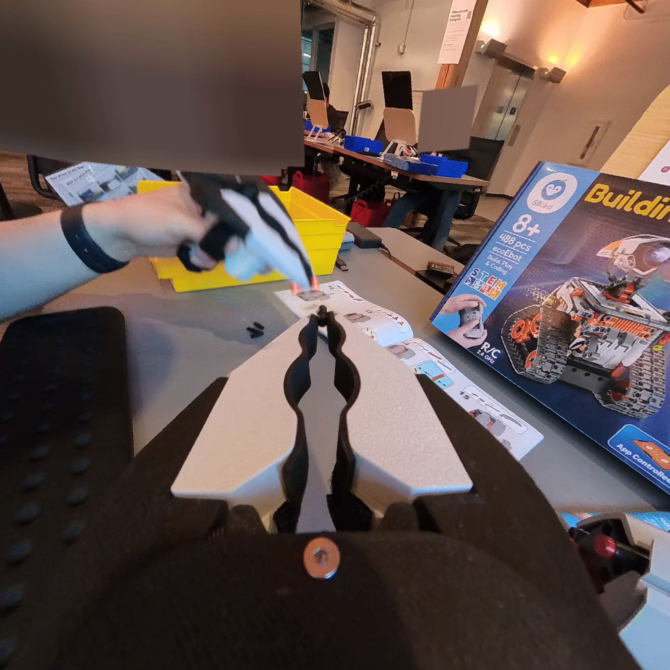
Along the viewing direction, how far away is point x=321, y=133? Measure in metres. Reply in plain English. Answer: Close to 3.803 metres.
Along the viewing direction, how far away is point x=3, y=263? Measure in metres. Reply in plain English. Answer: Close to 0.277 metres.
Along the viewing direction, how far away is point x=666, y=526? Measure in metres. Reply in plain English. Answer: Close to 0.252 metres.
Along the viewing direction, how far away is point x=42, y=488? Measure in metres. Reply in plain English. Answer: Close to 0.184 metres.
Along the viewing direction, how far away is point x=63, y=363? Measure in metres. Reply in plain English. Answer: Close to 0.267 metres.
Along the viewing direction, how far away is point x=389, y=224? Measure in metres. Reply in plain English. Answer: Close to 2.590 metres.
